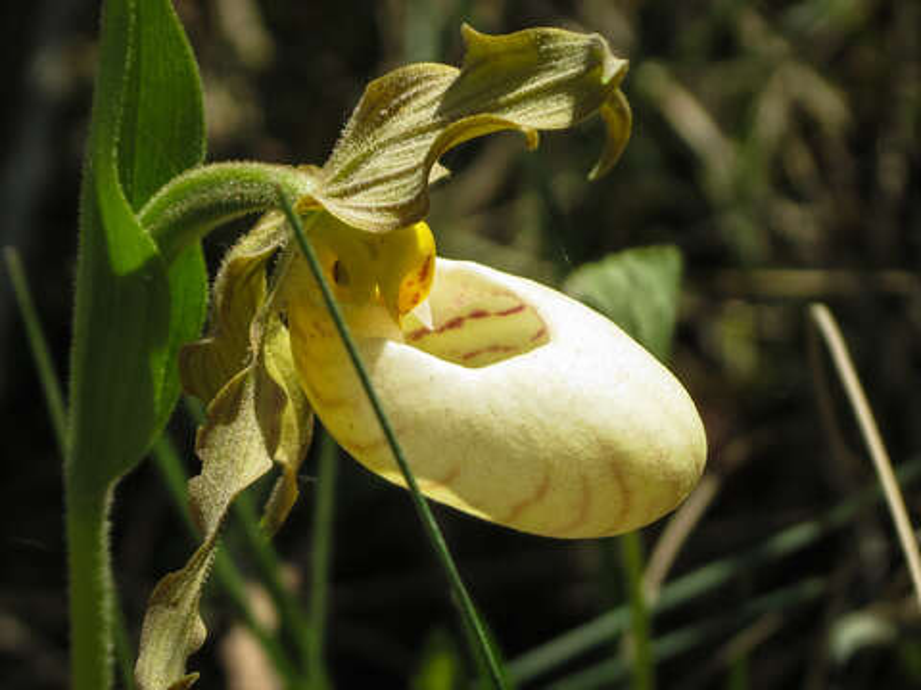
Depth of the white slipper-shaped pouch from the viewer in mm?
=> 158 mm
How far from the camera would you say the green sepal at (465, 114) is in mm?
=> 159 mm
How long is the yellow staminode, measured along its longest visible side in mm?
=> 12 mm
